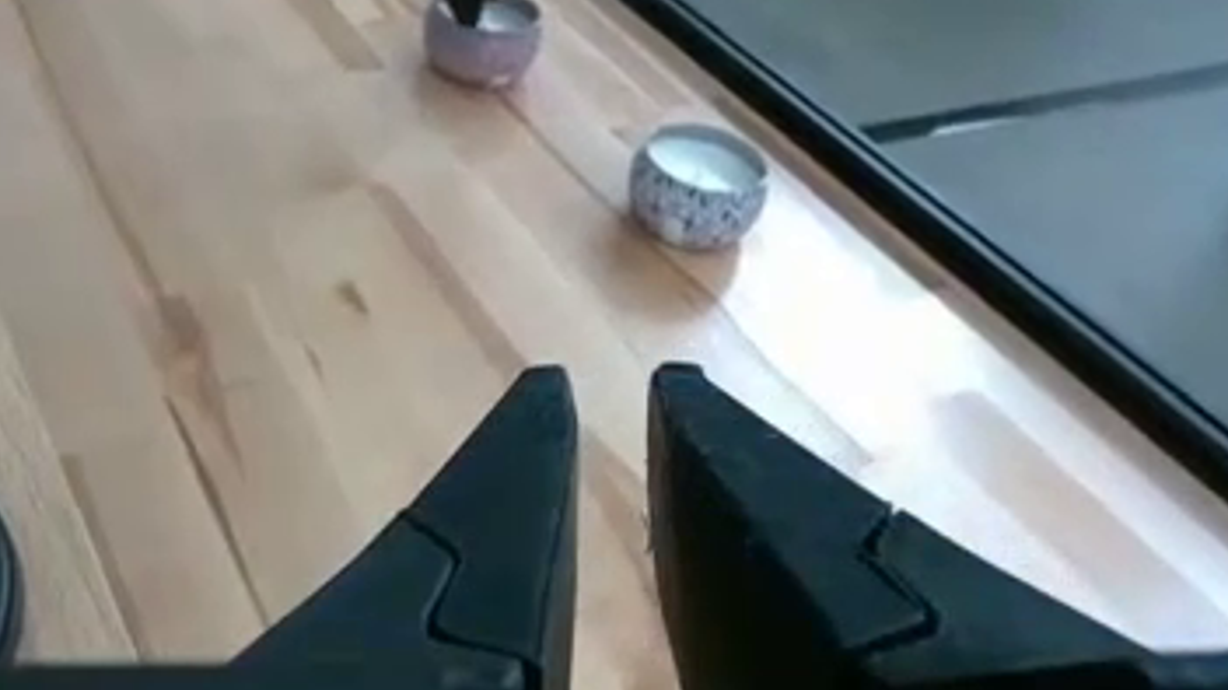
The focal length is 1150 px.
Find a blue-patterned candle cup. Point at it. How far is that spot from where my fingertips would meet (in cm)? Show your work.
Where the fingertips would meet: pixel (635, 432), depth ~ 10.9 cm
Blue-patterned candle cup: pixel (697, 169), depth ~ 51.7 cm
Forward = object depth - fingertip depth = 51.7 - 10.9 = 40.8 cm
Right of the fingertips ~ 6.8 cm
Down from the fingertips ~ -4.9 cm
Distance = sqrt(forward**2 + right**2 + down**2) = sqrt(40.8**2 + 6.8**2 + (-4.9)**2) = 41.7 cm
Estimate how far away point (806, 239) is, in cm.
54.9
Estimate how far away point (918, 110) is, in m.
2.565
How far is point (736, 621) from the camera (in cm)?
7.8
